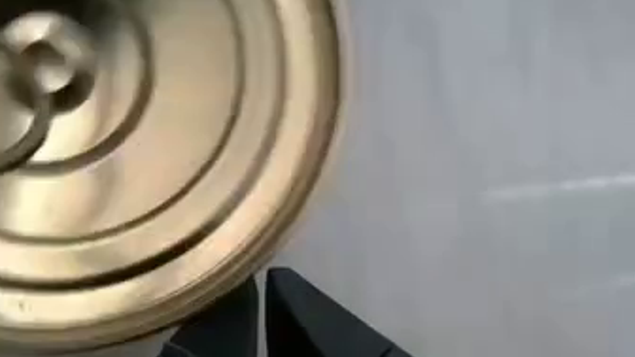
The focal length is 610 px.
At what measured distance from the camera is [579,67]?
6.40 inches

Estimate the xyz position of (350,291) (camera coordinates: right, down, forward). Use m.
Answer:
(0.006, 0.025, 0.134)

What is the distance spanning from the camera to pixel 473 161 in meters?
0.149

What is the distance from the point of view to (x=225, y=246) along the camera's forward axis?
0.082 m

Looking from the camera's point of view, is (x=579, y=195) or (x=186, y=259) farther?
(x=579, y=195)

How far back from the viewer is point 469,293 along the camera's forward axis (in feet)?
0.464

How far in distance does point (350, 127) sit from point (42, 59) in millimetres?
76

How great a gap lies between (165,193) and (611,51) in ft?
0.425

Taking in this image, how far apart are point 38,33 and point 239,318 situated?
5.0 cm

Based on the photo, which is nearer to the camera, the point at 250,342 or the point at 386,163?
the point at 250,342

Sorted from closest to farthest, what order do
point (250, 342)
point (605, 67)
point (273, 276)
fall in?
point (250, 342) → point (273, 276) → point (605, 67)

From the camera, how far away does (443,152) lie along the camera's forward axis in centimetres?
14.8

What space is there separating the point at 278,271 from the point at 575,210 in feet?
0.274

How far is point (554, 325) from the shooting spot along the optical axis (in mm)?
145

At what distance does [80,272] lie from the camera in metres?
0.076

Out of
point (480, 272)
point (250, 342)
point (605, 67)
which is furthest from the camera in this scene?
point (605, 67)

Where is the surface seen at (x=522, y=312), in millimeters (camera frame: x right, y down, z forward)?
(45, 30, 144)

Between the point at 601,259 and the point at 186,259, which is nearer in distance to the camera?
the point at 186,259

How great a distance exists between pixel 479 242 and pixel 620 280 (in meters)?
0.035

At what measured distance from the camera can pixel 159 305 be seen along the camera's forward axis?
0.078 meters

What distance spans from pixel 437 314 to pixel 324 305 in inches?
2.25

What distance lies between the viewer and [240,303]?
0.086 metres

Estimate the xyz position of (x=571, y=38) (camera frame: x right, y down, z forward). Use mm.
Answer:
(62, -34, 164)
